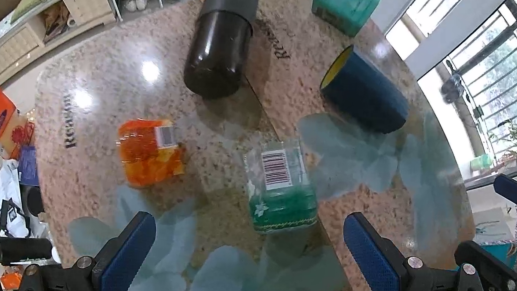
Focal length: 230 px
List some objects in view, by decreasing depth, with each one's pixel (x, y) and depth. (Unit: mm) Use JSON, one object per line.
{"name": "green tissue pack", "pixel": [282, 196], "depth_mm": 184}
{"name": "orange plastic packet", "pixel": [150, 153], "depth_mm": 180}

